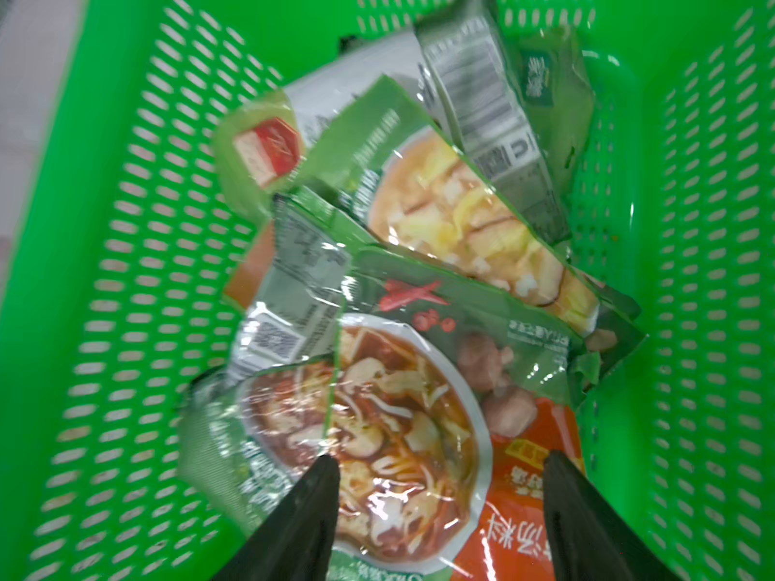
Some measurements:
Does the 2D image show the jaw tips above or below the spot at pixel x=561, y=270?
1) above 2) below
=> 2) below
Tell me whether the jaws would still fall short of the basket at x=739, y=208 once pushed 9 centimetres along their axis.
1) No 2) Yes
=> 1) No
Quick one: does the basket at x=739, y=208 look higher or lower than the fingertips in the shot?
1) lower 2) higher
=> 2) higher
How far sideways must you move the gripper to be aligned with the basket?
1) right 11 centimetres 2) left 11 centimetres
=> 1) right 11 centimetres
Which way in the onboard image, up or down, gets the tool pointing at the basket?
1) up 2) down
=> 1) up
